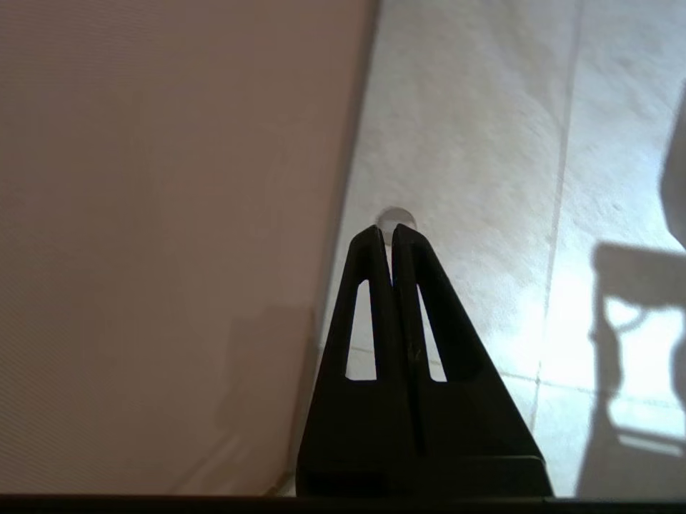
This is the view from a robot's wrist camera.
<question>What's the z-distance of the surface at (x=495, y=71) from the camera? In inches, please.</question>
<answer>28 inches</answer>
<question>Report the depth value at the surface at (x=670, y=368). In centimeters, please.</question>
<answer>60 centimeters</answer>
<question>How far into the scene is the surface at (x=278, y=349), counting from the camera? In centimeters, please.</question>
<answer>54 centimeters</answer>
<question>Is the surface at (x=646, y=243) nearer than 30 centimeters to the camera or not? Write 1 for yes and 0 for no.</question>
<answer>0</answer>
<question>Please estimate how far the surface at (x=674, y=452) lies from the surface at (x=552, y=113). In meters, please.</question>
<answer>0.48 meters</answer>
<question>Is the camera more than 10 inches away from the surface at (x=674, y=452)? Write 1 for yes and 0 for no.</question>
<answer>1</answer>
